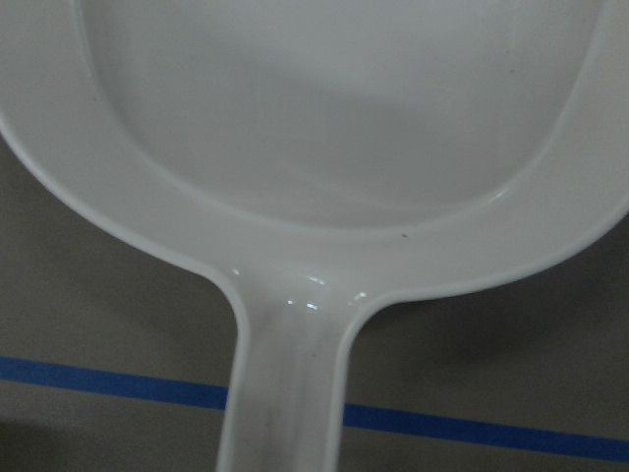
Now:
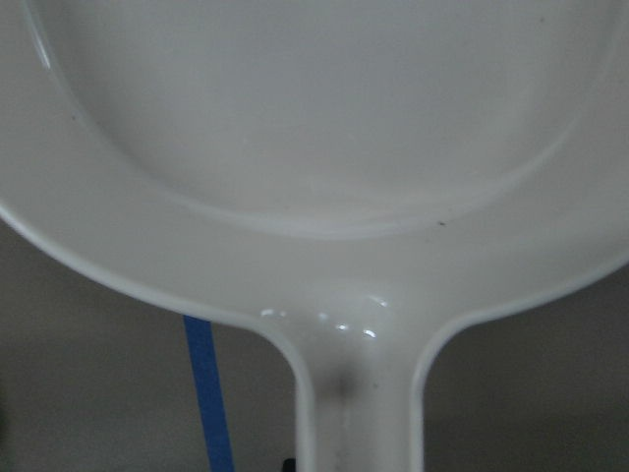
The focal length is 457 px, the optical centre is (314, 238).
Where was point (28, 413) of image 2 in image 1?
out of view
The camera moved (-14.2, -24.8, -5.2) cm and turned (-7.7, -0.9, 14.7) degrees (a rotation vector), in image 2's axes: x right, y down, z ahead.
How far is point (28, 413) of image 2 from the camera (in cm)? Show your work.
In image 1: out of view, so can't triangulate
Estimated depth ≈ 18.8 cm
